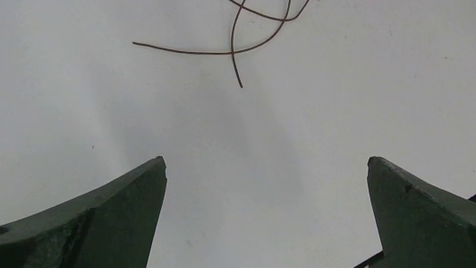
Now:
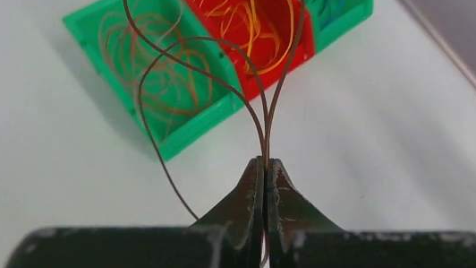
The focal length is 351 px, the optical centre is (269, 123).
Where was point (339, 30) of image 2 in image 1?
out of view
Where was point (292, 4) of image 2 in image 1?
out of view
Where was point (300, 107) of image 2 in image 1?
out of view
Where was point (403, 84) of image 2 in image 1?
out of view
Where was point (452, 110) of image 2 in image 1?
out of view
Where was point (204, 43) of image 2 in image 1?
out of view
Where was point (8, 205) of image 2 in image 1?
out of view
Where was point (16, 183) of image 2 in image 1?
out of view
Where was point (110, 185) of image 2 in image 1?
out of view
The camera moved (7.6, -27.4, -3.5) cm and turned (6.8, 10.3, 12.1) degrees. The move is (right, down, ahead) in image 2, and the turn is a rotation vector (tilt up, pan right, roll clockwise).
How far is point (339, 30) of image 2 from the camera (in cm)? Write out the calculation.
Same point in image 1: out of view, so can't triangulate
Depth by eye ≈ 49.2 cm
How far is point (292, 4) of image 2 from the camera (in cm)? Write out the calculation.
Same point in image 1: out of view, so can't triangulate
Depth by eye ≈ 43.5 cm
